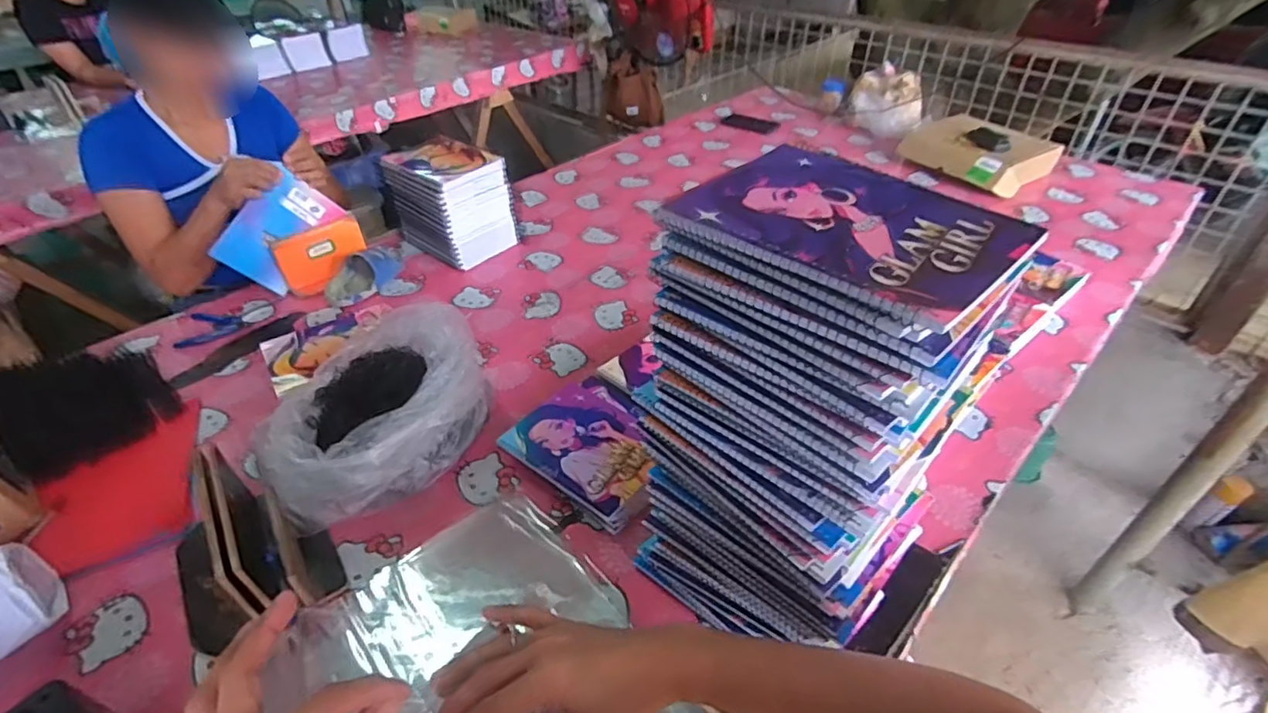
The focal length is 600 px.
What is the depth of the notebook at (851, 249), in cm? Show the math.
Endpoints: (657, 211), (1045, 236)
Actual size ≈ 24.9 cm
Apparent size = √((1045 − 657)² + (236 − 211)²) = 389 px
Depth = focal length × actual size ÷ apparent size = 600 × 24.9 ÷ 389 = 38.4 cm
